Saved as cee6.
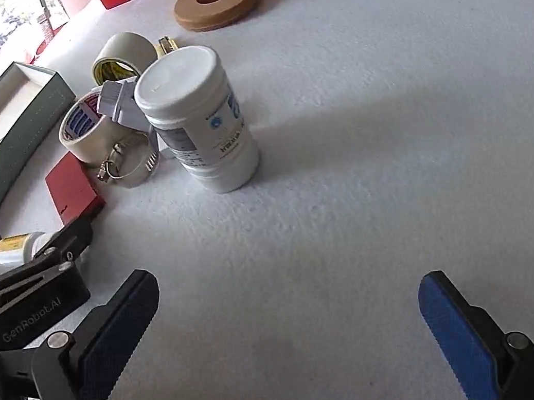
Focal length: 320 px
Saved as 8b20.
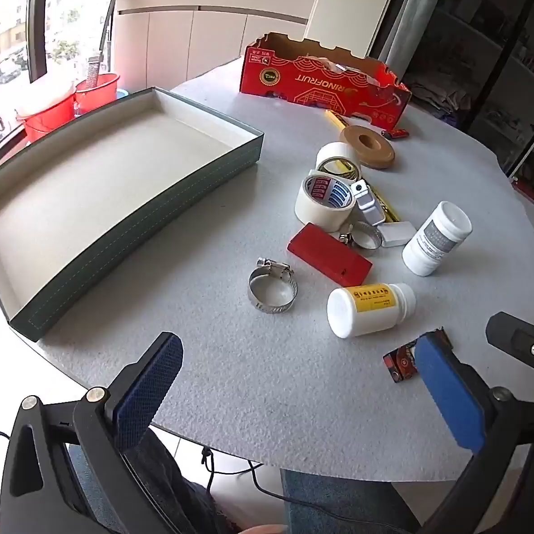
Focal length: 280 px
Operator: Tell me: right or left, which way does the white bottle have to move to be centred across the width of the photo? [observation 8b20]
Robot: left
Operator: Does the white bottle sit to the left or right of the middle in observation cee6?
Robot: left
